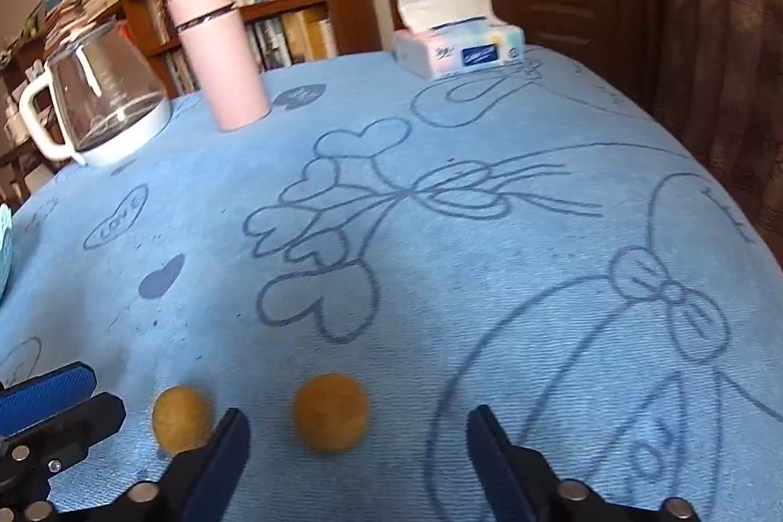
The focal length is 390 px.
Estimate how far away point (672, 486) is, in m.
0.09
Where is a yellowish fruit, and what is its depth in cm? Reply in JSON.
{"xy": [331, 406], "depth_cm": 12.5}
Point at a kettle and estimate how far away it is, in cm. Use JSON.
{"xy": [111, 103], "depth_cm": 36.7}
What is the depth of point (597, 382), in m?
0.13
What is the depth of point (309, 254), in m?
0.21
